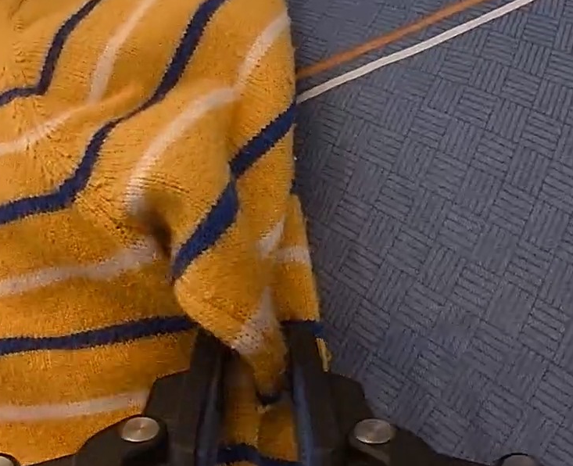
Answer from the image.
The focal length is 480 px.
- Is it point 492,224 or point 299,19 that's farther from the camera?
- Point 299,19.
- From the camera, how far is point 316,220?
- About 13.8 centimetres.
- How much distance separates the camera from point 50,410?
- About 11.2 centimetres.
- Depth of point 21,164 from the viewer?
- About 12.4 centimetres.
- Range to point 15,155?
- About 12.6 centimetres.
